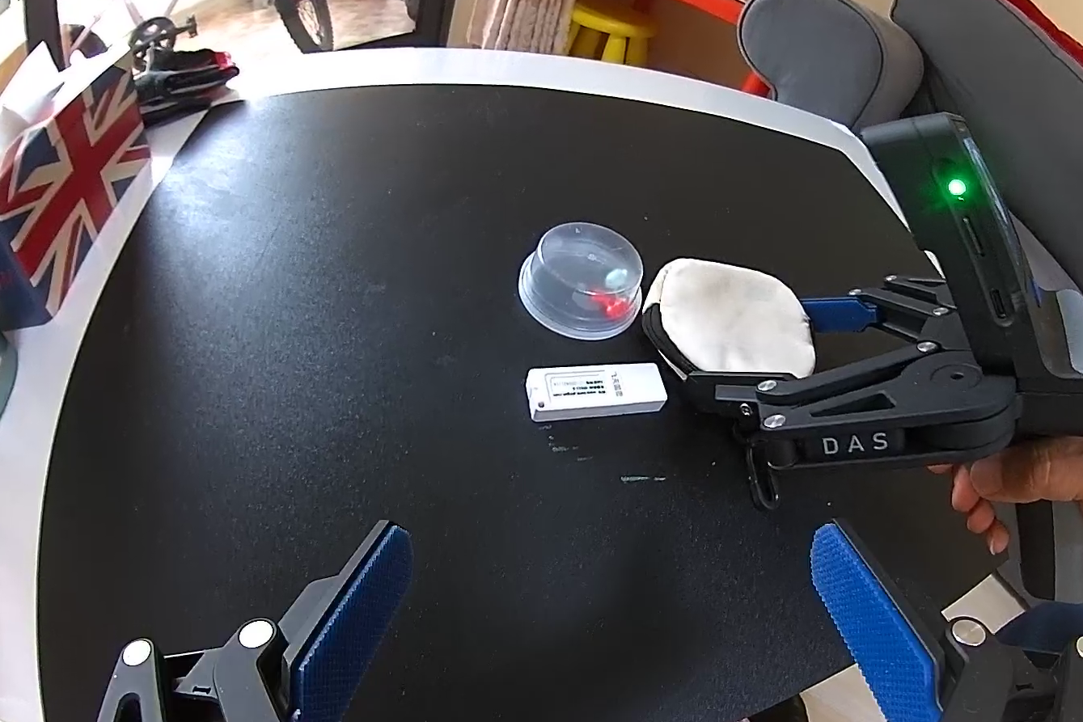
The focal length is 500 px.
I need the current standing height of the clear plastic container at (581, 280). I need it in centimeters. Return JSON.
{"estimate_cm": 2.5}

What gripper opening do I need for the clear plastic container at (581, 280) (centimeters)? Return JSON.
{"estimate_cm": 5.5}

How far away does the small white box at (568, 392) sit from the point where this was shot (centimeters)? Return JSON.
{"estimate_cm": 19.6}

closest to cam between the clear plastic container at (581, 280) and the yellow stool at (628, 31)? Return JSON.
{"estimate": "clear plastic container"}

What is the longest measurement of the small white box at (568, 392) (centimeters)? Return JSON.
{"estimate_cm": 5.8}

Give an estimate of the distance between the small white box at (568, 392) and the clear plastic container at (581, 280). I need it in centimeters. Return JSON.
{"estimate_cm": 5.1}

